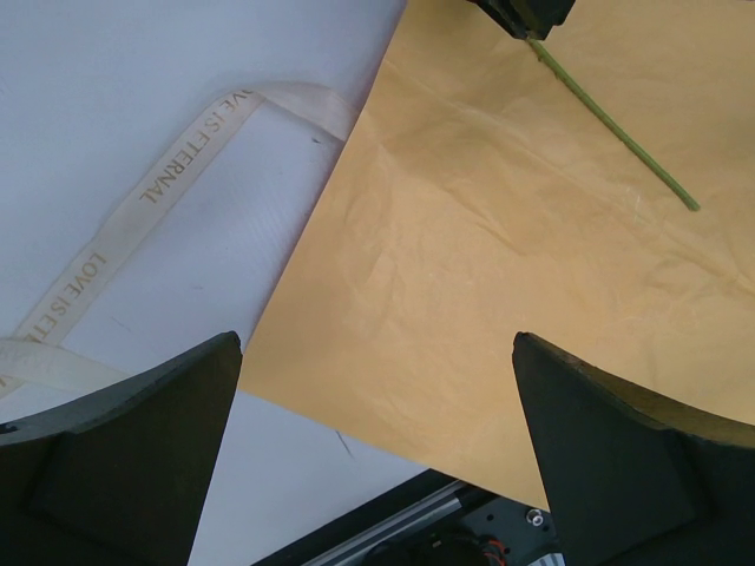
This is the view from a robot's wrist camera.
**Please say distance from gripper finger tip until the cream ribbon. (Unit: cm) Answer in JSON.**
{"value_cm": 27.4}

